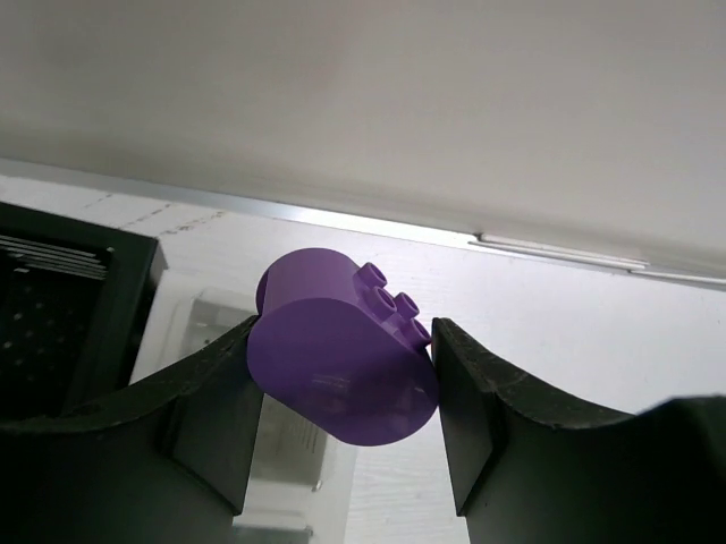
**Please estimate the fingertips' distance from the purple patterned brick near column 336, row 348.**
Distance is 2.8 centimeters.

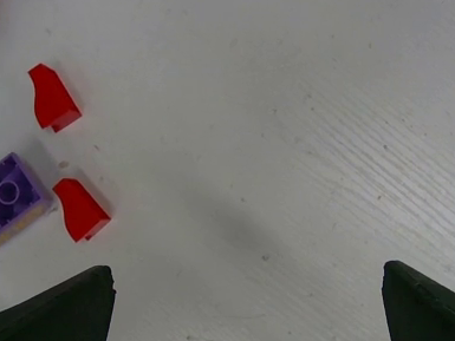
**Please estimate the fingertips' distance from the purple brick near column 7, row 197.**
Distance is 17.6 centimeters.

